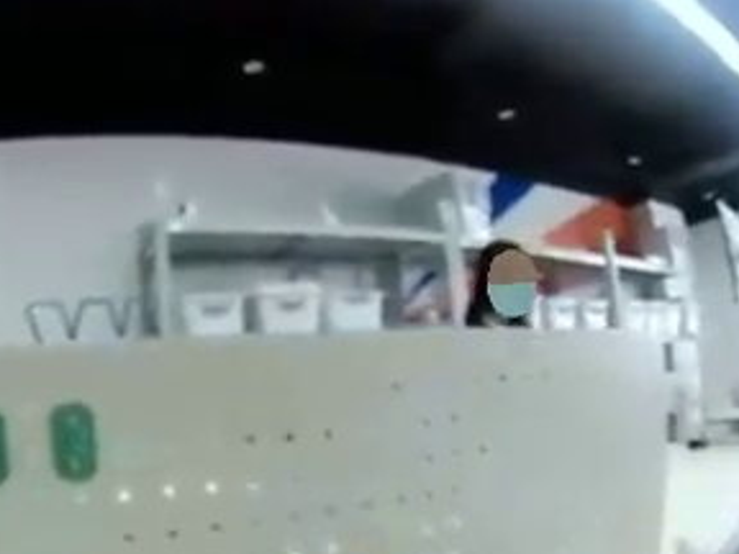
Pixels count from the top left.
Next, the distance between the point at (653,262) and the point at (581,250). (in m) A rough figure will do.
Answer: Straight line: 0.7 m.
I want to know how far the point at (576,32) is from the camera. (in m) A rough figure will do.
Answer: Roughly 2.7 m.
What distance is the person at (509,283) from the camera at? (in m) A rough figure will do.
Answer: 1.7 m or so.
How far is the point at (581,250) from where the picture was taken? (in m) A rough figure will do.
Answer: Maybe 4.4 m.
what is distance of the point at (460,291) to the camera
(in m) A rough figure will do.
Answer: It's about 2.8 m away.
Depth check: which is nearer the camera, the point at (96,406) or the point at (658,203)?
Answer: The closer one is the point at (96,406).
